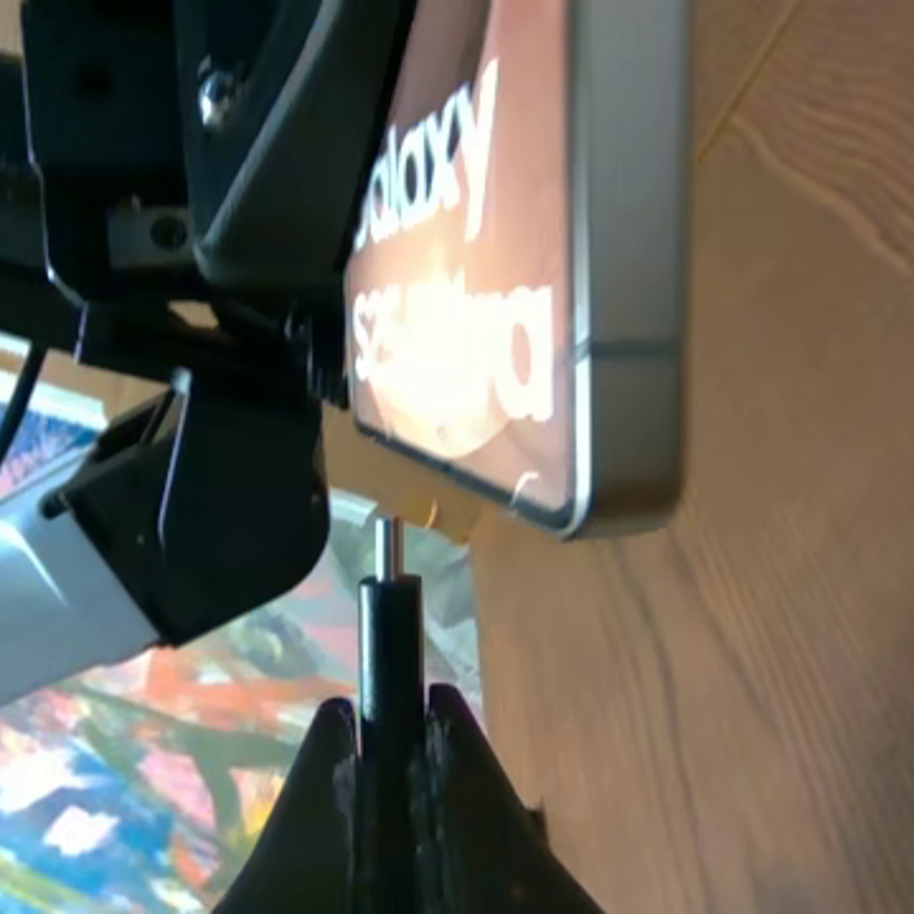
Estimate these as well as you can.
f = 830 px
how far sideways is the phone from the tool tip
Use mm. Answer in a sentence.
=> The side-to-side move that centers the gripper on the phone is 13 mm right.
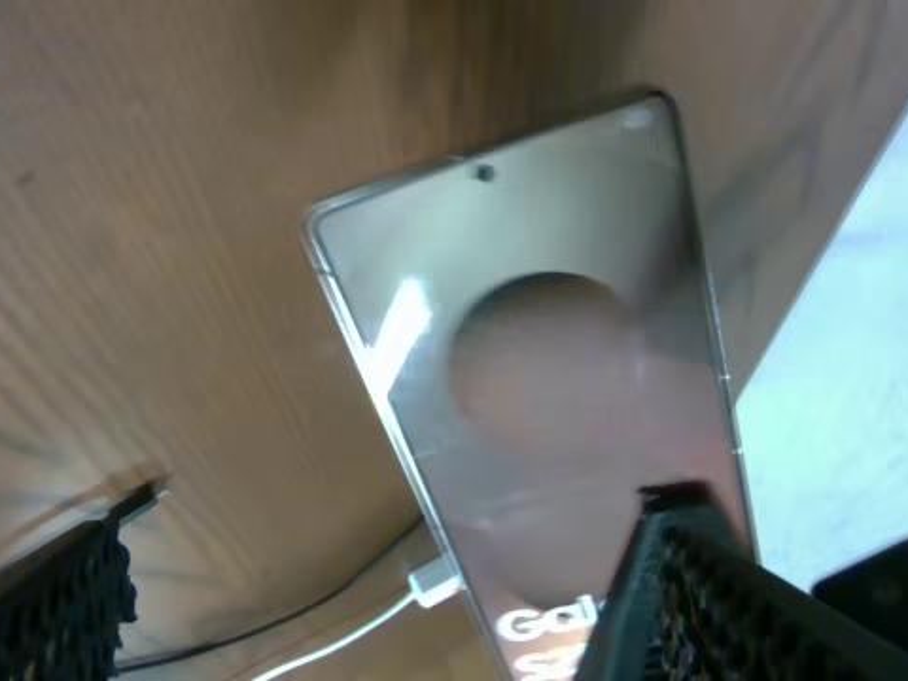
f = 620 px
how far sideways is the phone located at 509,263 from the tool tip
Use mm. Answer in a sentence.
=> The side-to-side move that centers the gripper on the phone is 21 mm right.
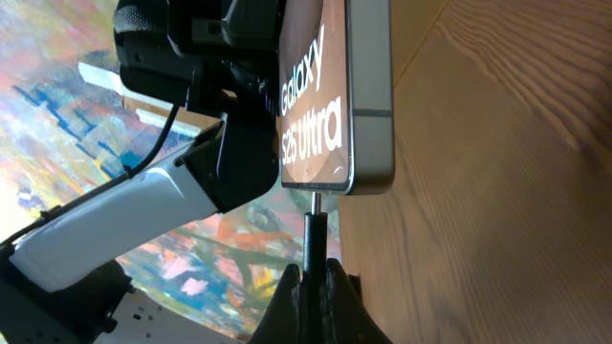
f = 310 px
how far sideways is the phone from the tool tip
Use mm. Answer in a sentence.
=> The side-to-side move that centers the gripper on the phone is 7 mm right.
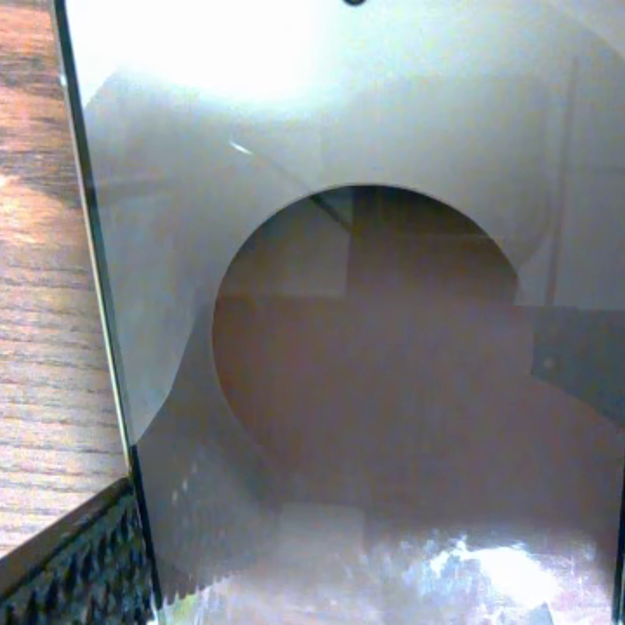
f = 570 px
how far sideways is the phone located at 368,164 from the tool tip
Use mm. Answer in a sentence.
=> The side-to-side move that centers the gripper on the phone located at 368,164 is 3 mm left.
